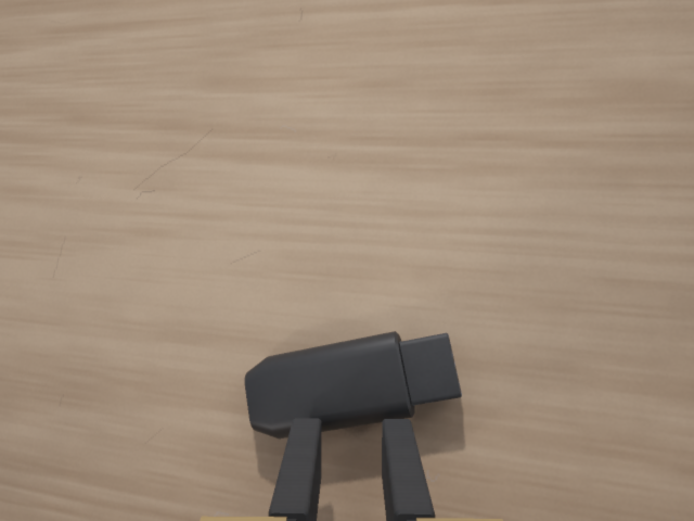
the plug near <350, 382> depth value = 11.6 centimetres
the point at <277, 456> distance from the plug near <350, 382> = 3.0 centimetres
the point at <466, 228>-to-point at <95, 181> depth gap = 2.9 centimetres
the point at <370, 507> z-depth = 12.0 centimetres
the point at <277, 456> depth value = 12.7 centimetres
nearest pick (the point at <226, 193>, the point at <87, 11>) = the point at <226, 193>
